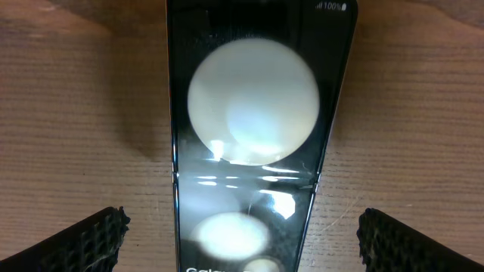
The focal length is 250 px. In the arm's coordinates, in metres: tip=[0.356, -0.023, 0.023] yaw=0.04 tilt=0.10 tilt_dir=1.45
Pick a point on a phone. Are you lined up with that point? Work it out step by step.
Phone: at (259, 50)
Spot straight below the gripper: (241, 187)
Gap right in the image ≈ 0.008 m
Gap up in the image ≈ 0.063 m
Image right, in the arm's axes = (cos(yaw), sin(yaw)) = (cos(0.04), sin(0.04)) = (0.999, 0.040)
Image up, in the arm's axes = (-sin(yaw), cos(yaw)) = (-0.040, 0.999)
Move = gap right × image right + gap up × image up = 0.008 × (0.999, 0.040) + 0.063 × (-0.040, 0.999) = (0.005, 0.063) m
New position = tip + move = (0.356, -0.023) + (0.005, 0.063) = (0.361, 0.040) m
Length of the move = √(0.005² + 0.063²) = 0.063 m
Lined up (within 0.02 m)? 0.063 ≥ 0.02, so no
